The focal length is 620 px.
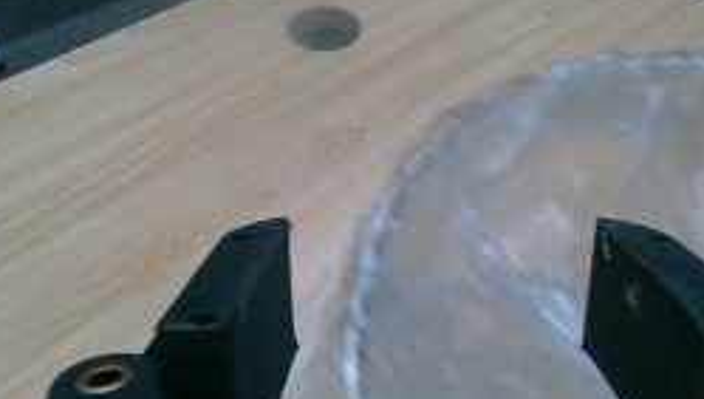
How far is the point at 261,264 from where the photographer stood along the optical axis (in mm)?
75

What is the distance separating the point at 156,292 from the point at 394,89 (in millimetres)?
187

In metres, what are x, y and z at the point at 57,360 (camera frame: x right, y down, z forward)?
(-0.128, 0.070, 0.270)

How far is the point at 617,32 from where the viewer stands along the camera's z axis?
0.424 meters

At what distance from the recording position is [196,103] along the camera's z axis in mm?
375

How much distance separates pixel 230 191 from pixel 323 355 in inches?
4.25

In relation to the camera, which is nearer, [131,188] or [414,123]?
[131,188]

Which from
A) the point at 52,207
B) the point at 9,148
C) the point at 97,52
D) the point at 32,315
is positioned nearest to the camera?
the point at 32,315

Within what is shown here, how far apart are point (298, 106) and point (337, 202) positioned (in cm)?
7.9

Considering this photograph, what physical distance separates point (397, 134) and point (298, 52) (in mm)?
97

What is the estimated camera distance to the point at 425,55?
40.5 centimetres

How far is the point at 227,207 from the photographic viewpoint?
0.324 metres

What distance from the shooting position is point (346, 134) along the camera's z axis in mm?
358

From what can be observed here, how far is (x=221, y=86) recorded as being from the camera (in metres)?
0.385

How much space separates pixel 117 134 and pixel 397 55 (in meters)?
0.179

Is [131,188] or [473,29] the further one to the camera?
[473,29]

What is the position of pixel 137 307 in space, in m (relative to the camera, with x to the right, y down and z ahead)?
(-0.099, 0.050, 0.287)

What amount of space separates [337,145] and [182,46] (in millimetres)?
135

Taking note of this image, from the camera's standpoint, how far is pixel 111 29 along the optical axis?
59.45 inches

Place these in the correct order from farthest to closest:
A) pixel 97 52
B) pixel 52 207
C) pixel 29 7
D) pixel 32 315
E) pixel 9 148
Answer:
1. pixel 29 7
2. pixel 97 52
3. pixel 9 148
4. pixel 52 207
5. pixel 32 315

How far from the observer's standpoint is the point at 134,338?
0.277 metres

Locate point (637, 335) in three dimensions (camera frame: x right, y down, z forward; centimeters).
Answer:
(3.7, 1.8, 7.8)

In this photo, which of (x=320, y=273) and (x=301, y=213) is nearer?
(x=320, y=273)
